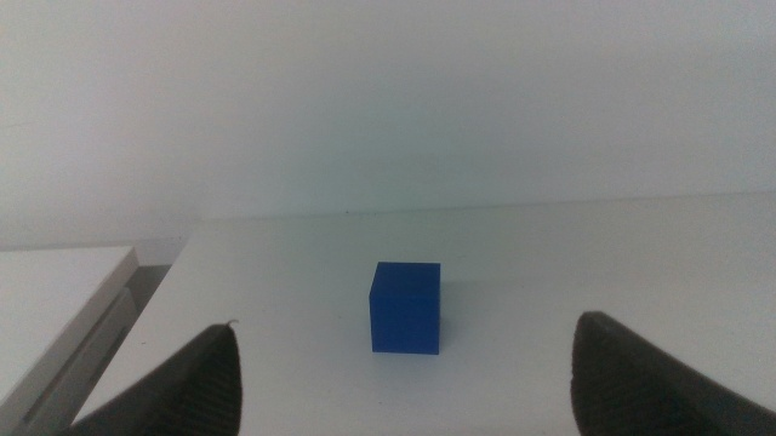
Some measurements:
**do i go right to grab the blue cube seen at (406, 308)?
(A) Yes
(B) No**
(A) Yes

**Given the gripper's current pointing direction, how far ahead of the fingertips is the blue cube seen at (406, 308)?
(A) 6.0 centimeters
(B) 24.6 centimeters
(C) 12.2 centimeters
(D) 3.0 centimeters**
(B) 24.6 centimeters

